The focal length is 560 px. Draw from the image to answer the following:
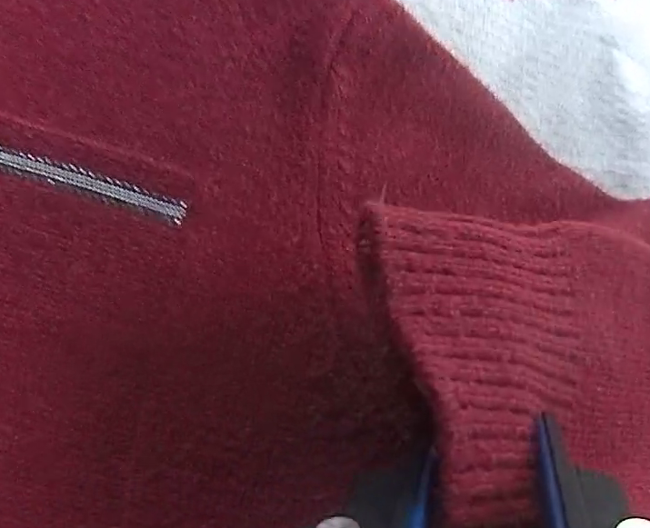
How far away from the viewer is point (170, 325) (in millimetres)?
137

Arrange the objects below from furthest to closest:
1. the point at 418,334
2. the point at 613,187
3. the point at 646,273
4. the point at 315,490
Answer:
1. the point at 613,187
2. the point at 646,273
3. the point at 315,490
4. the point at 418,334

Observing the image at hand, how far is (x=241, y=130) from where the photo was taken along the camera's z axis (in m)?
0.155

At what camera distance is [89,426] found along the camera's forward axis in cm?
12.4

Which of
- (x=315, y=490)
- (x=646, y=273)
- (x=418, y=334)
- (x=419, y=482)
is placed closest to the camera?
(x=419, y=482)

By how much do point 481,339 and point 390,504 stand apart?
0.049 m

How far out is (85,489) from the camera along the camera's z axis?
0.120 meters

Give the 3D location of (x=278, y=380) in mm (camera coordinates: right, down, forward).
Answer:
(-13, 30, 144)

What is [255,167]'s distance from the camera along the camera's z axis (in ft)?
0.503

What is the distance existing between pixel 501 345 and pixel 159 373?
0.084 metres

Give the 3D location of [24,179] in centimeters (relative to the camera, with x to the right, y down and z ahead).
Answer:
(-8.1, -2.2, 13.1)

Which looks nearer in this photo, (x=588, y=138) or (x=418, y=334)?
(x=418, y=334)

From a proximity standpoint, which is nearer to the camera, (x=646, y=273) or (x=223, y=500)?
(x=223, y=500)

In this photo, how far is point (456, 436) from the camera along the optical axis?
107mm

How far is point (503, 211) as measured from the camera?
18.3 centimetres

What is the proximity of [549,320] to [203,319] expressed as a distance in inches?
3.55

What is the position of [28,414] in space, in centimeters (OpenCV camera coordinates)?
(-7.4, 3.3, 11.8)

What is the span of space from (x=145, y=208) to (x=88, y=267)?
0.021 metres

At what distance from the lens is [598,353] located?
0.476 ft

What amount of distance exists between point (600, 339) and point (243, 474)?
0.108m

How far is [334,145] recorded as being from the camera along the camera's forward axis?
16.3 cm

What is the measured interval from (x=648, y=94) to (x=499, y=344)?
195mm

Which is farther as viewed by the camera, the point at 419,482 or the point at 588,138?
the point at 588,138
